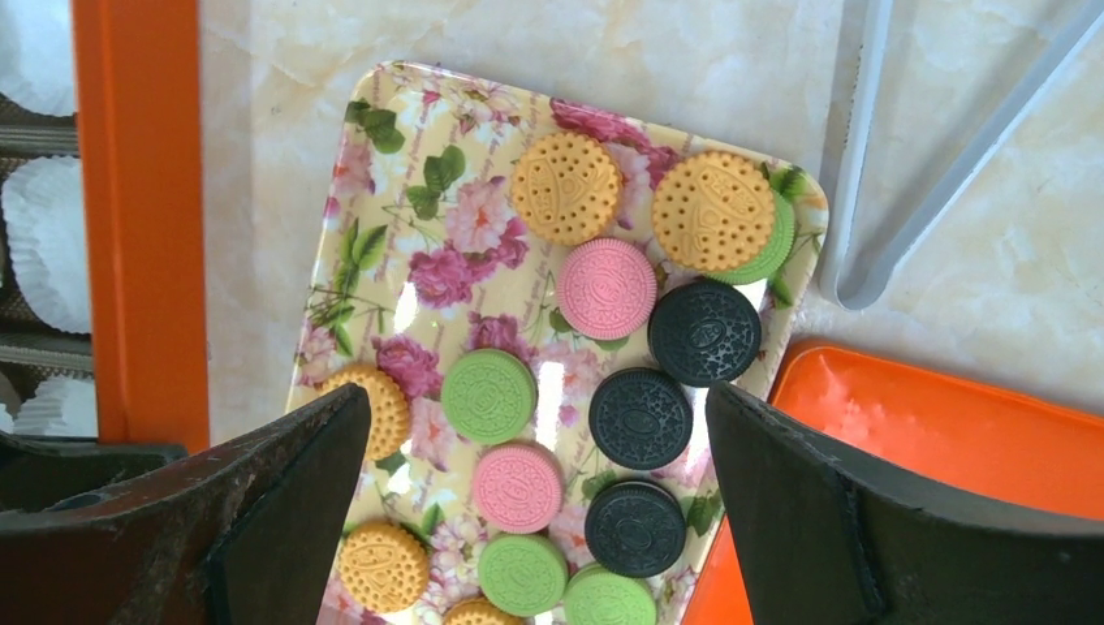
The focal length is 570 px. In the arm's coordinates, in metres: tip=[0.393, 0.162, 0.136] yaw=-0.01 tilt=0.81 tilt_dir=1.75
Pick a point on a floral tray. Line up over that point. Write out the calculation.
Floral tray: pixel (435, 272)
Spot straight below the gripper: (589, 342)
Offset right in the image: about -0.074 m
Offset up in the image: about 0.031 m
Image right, in the arm's axes = (cos(yaw), sin(yaw)) = (cos(-0.01), sin(-0.01)) = (1.000, -0.010)
Image up, in the arm's axes = (-sin(yaw), cos(yaw)) = (0.010, 1.000)
Move = offset right * image right + offset up * image up = -0.074 * (1.000, -0.010) + 0.031 * (0.010, 1.000) = (-0.074, 0.032) m
Target = tip + move = (0.393, 0.162) + (-0.074, 0.032) = (0.319, 0.194) m
Distance to move = sqrt((-0.074)^2 + 0.032^2) = 0.081 m
Lined up already (within 0.02 m)? 0.081 >= 0.02, so no
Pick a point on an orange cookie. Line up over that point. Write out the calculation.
Orange cookie: pixel (715, 195)
Spot straight below the gripper: (589, 342)
Offset right in the image: about 0.052 m
Offset up in the image: about 0.063 m
Image right, in the arm's axes = (cos(yaw), sin(yaw)) = (cos(-0.01), sin(-0.01)) = (1.000, -0.010)
Image up, in the arm's axes = (-sin(yaw), cos(yaw)) = (0.010, 1.000)
Move = offset right * image right + offset up * image up = 0.052 * (1.000, -0.010) + 0.063 * (0.010, 1.000) = (0.053, 0.062) m
Target = tip + move = (0.393, 0.162) + (0.053, 0.062) = (0.446, 0.224) m
Distance to move = sqrt(0.053^2 + 0.062^2) = 0.082 m
Lined up already (within 0.02 m)? 0.082 >= 0.02, so no
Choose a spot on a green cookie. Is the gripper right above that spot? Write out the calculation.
Green cookie: pixel (488, 391)
Spot straight below the gripper: (589, 342)
Offset right in the image: about -0.046 m
Offset up in the image: about -0.023 m
Image right, in the arm's axes = (cos(yaw), sin(yaw)) = (cos(-0.01), sin(-0.01)) = (1.000, -0.010)
Image up, in the arm's axes = (-sin(yaw), cos(yaw)) = (0.010, 1.000)
Move = offset right * image right + offset up * image up = -0.046 * (1.000, -0.010) + (-0.023) * (0.010, 1.000) = (-0.046, -0.023) m
Target = tip + move = (0.393, 0.162) + (-0.046, -0.023) = (0.347, 0.139) m
Distance to move = sqrt((-0.046)^2 + (-0.023)^2) = 0.051 m
Lined up (within 0.02 m)? 0.051 >= 0.02, so no
